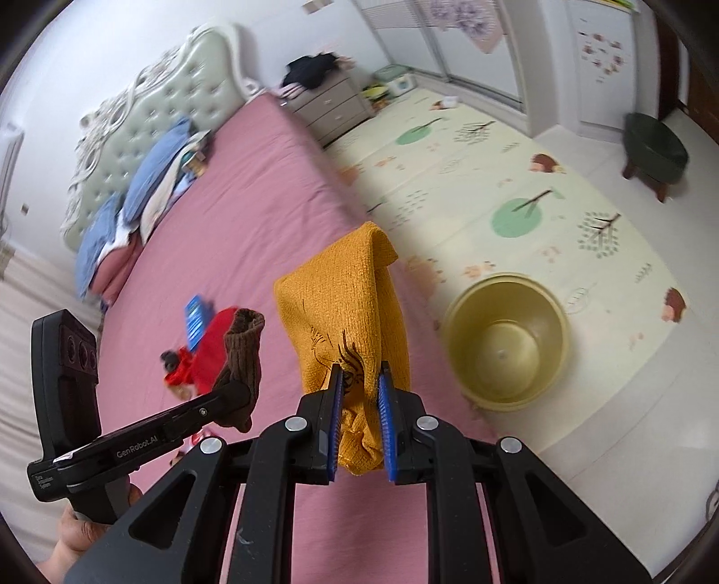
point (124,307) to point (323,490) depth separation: 84 cm.
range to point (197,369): 41 cm.
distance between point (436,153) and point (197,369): 126 cm.
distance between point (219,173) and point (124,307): 94 cm.
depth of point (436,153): 113 cm.
